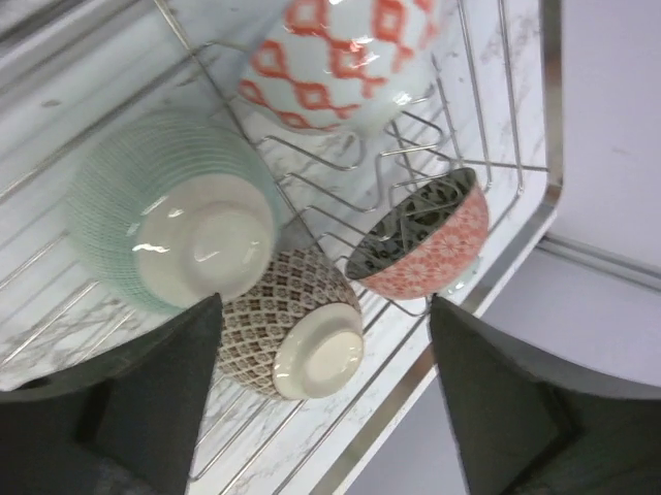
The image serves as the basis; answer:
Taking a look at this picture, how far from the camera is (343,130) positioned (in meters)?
0.192

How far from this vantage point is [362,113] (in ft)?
0.592

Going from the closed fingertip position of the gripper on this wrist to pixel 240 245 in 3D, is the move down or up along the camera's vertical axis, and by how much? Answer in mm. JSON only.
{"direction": "up", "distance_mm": 22}

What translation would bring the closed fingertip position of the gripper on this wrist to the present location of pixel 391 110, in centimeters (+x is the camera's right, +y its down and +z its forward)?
(3.1, -8.4, 3.5)

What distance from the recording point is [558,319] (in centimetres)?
63.6

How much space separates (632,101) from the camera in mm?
464

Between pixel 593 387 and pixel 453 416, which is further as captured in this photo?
pixel 453 416

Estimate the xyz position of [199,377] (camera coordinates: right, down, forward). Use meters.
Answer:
(-0.038, 0.039, 0.120)

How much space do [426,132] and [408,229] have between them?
0.105 m

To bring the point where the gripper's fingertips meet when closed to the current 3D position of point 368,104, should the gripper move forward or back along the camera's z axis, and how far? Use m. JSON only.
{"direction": "forward", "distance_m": 0.027}

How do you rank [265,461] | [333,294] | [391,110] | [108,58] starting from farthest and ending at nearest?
[265,461] → [333,294] → [108,58] → [391,110]

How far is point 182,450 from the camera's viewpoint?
106mm

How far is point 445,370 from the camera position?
124 millimetres

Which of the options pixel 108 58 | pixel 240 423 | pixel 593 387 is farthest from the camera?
pixel 240 423

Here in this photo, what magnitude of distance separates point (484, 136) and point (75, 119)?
37.0 centimetres

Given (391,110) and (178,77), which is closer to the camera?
(391,110)

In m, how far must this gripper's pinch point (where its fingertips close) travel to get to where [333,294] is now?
0.122

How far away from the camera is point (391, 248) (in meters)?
0.343

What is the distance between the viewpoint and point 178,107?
9.22 inches

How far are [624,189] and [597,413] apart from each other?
632mm

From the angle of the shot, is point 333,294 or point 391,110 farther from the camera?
point 333,294

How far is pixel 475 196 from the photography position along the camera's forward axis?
0.255 m

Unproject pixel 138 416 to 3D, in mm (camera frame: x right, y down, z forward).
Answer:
(-39, 35, 82)

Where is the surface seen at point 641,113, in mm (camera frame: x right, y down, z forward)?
(364, -157, 466)

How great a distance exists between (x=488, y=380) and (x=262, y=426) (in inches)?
13.32

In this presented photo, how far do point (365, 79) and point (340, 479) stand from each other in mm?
266

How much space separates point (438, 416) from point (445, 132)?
0.432 meters
